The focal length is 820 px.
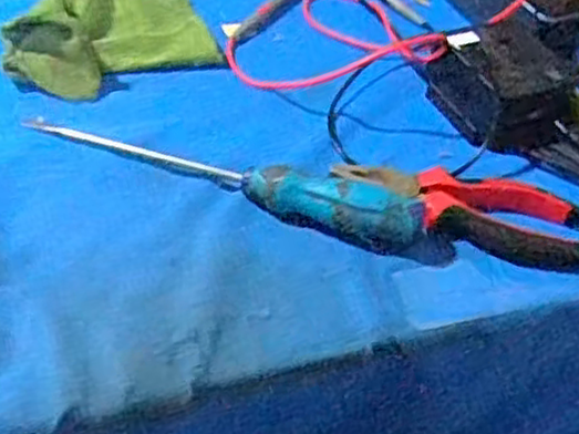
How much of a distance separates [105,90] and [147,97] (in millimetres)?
28

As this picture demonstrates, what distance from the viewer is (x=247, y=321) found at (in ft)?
1.411

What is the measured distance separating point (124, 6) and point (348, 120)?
193 mm

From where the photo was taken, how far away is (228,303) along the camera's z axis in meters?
0.434

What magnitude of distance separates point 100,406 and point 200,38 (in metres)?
0.300

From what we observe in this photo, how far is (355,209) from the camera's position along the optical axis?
0.464 metres

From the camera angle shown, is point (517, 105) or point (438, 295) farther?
point (517, 105)

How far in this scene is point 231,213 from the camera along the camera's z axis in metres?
0.478

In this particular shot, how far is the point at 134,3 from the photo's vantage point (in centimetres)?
61.4

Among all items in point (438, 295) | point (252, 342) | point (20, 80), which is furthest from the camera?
point (20, 80)

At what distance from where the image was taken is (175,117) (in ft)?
1.770

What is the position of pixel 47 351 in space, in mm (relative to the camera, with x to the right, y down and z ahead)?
(-118, 65, 400)

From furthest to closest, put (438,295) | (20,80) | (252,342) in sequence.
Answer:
(20,80) > (438,295) > (252,342)

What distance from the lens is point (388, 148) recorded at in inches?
21.94

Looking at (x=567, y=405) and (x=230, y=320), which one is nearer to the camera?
(x=230, y=320)

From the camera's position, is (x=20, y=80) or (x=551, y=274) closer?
(x=551, y=274)

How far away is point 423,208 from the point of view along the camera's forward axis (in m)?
0.475

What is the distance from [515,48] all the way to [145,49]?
0.261 m

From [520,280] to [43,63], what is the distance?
33.6 centimetres

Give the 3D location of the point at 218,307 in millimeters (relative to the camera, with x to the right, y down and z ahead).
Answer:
(-37, 47, 431)

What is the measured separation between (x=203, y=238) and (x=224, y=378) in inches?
3.53

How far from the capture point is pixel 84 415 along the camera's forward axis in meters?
0.385

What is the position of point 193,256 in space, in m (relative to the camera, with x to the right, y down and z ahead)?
(-0.053, 0.022, 0.453)
